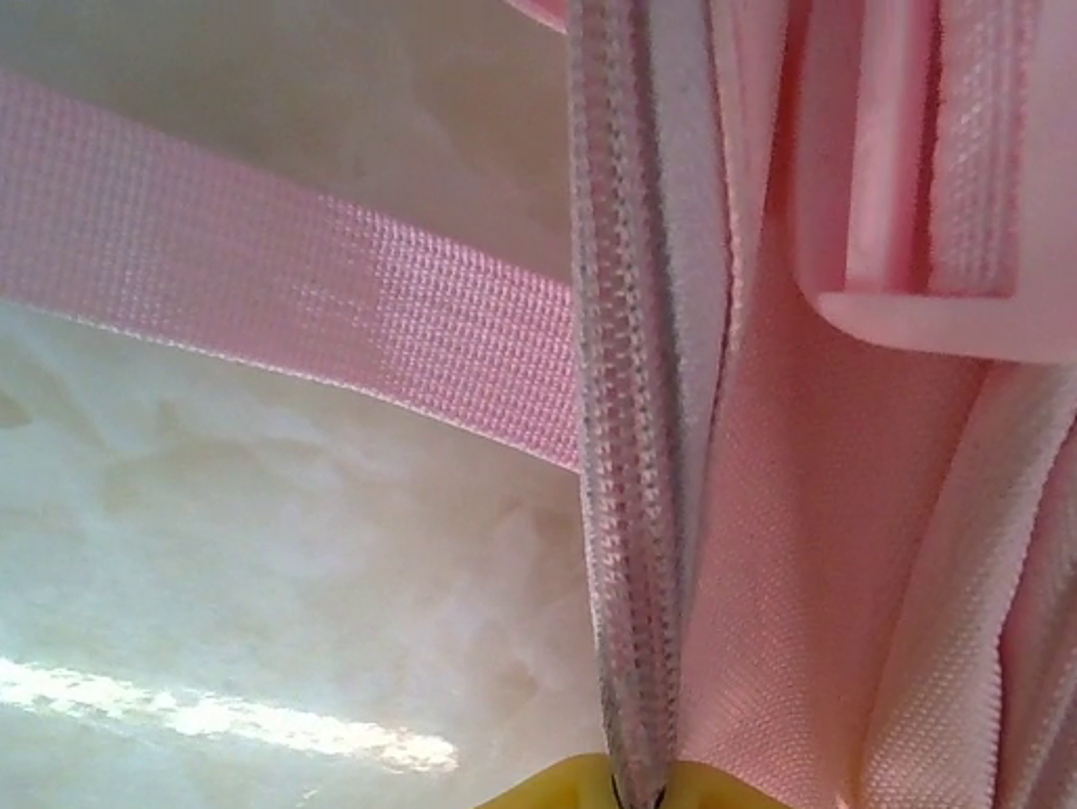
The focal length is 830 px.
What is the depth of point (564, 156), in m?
0.146
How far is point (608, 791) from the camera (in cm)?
8.3
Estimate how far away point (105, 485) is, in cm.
12.6
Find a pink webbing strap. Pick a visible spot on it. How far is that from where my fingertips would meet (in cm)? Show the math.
Where the fingertips would meet: at (638, 808), depth ~ 9.4 cm
Pink webbing strap: at (116, 227), depth ~ 11.5 cm
Forward = object depth - fingertip depth = 11.5 - 9.4 = 2.1 cm
Right of the fingertips ~ -7.4 cm
Down from the fingertips ~ -7.4 cm
Total distance = sqrt(forward**2 + right**2 + down**2) = sqrt(2.1**2 + (-7.4)**2 + (-7.4)**2) = 10.7 cm
